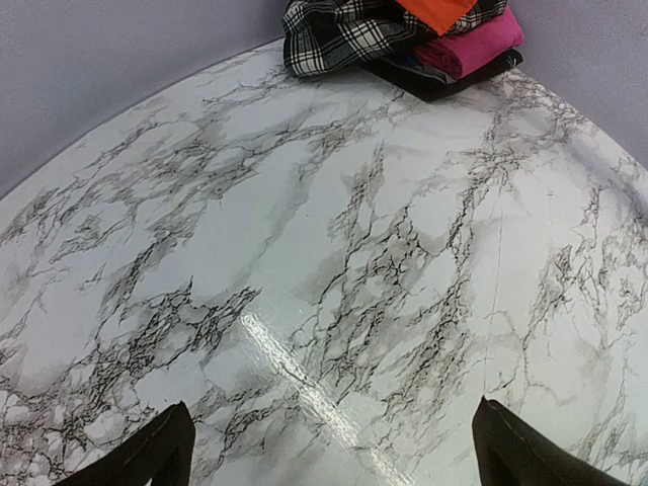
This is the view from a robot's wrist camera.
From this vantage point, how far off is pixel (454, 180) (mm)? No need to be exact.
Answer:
324 mm
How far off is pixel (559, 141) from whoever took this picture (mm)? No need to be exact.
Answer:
380 mm
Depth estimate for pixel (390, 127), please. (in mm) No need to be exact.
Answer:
359 mm
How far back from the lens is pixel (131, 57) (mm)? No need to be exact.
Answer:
340 mm
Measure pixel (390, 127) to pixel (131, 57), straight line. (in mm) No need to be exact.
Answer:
342 mm
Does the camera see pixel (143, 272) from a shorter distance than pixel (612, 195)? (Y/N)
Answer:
Y
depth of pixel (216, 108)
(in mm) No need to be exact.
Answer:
365 mm
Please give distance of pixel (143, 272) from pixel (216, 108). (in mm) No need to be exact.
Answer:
216 mm
